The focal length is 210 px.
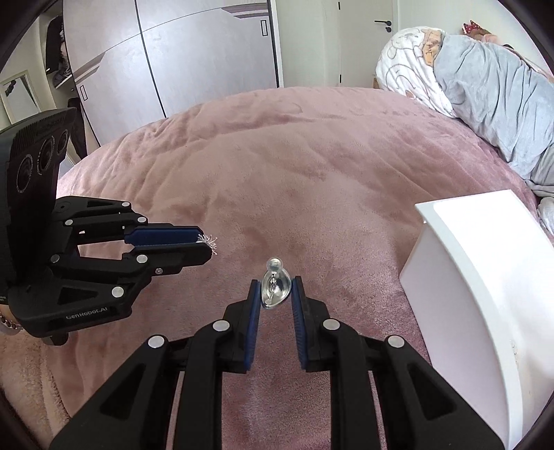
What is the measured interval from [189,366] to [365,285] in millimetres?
179

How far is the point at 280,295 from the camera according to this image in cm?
11.6

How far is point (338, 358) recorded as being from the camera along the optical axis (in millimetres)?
61

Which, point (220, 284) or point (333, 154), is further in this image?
point (333, 154)

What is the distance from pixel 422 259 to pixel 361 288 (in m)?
0.067

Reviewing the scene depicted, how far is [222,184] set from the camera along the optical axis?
28.8cm

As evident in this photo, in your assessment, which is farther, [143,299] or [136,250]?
[143,299]

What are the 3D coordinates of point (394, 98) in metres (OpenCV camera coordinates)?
(0.382, -0.427, 0.511)

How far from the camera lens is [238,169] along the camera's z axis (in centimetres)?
30.6

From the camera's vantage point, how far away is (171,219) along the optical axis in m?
0.258

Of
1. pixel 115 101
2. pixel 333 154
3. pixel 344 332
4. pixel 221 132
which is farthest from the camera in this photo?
pixel 115 101

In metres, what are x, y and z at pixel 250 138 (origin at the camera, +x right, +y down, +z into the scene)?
(-0.047, -0.166, 0.360)

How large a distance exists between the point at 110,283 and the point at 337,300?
0.590ft

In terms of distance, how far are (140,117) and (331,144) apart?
5.359 feet

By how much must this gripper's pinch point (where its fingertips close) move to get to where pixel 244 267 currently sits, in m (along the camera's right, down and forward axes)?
(-0.034, 0.001, 0.082)

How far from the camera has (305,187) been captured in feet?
0.911

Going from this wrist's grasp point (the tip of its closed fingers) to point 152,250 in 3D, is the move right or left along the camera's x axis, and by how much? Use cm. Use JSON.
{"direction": "left", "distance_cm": 7.8}

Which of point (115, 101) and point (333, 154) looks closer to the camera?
point (333, 154)

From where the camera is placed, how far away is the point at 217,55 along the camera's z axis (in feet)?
3.560

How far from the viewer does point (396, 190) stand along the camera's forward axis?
0.279 metres

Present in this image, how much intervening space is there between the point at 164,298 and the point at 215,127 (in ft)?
1.129

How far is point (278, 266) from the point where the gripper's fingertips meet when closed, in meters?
0.018

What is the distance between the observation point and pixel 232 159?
32.2 centimetres

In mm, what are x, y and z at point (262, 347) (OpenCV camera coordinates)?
(-12, 99, 160)

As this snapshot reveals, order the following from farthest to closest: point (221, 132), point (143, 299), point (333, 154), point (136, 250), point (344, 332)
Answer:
point (221, 132)
point (333, 154)
point (143, 299)
point (136, 250)
point (344, 332)

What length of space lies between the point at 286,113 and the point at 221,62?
125.6cm

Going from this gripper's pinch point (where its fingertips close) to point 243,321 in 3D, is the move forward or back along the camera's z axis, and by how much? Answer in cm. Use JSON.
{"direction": "back", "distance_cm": 4.5}
